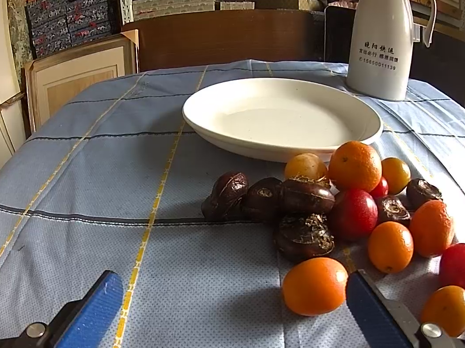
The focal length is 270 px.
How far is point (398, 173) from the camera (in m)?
0.23
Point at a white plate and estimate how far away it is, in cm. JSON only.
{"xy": [267, 119], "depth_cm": 36.0}
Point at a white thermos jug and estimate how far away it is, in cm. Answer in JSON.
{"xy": [385, 31], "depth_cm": 38.9}
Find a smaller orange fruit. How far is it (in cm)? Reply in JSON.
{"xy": [314, 286], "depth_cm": 14.0}
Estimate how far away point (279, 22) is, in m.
1.04
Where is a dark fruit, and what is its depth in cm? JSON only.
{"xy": [302, 238], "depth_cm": 17.7}
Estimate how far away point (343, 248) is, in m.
0.19
